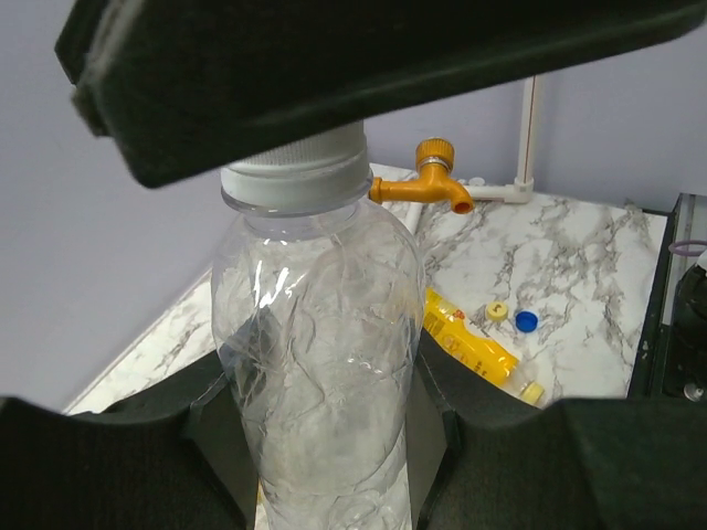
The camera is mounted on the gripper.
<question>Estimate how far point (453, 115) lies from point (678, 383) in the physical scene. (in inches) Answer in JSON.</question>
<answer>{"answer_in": 23.2}</answer>
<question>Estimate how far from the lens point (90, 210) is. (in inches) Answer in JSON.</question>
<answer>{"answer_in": 25.1}</answer>
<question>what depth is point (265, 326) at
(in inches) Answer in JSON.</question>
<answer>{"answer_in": 3.6}</answer>
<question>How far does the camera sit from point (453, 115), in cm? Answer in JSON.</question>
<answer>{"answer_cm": 85.3}</answer>
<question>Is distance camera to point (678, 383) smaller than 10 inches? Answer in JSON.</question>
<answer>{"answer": false}</answer>
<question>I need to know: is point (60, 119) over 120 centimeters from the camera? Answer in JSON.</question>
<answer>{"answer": false}</answer>
